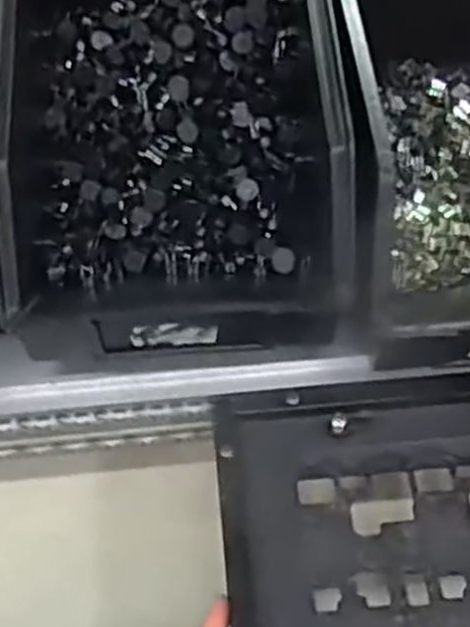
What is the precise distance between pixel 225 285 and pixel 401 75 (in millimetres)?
187

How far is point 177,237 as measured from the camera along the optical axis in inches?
16.39

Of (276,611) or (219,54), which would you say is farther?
(219,54)

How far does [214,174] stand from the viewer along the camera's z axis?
424 millimetres

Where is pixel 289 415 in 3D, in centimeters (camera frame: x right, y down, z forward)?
(2.7, 5.0, 38.5)

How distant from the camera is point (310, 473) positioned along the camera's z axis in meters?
0.38

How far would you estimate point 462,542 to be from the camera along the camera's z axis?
355 millimetres

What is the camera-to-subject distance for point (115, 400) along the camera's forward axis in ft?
1.30

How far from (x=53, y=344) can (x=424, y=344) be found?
16.7cm

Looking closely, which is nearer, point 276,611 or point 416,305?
point 276,611

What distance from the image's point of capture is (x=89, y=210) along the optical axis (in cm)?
41.7

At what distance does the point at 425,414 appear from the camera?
1.277 ft

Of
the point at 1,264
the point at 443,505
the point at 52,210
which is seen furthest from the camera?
the point at 52,210

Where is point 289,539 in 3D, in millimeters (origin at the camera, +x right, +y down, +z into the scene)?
(25, 103, 357)

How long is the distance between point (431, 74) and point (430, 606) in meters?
0.31

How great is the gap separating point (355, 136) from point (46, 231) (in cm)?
16.7

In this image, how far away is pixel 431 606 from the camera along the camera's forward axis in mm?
340

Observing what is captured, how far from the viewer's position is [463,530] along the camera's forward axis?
0.36 metres

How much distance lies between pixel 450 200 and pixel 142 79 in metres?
0.18

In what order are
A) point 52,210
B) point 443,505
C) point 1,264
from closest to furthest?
point 1,264
point 443,505
point 52,210

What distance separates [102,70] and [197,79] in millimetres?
51

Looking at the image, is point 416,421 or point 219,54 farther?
point 219,54

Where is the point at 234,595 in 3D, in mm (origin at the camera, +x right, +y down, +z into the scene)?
(0, 123, 339)
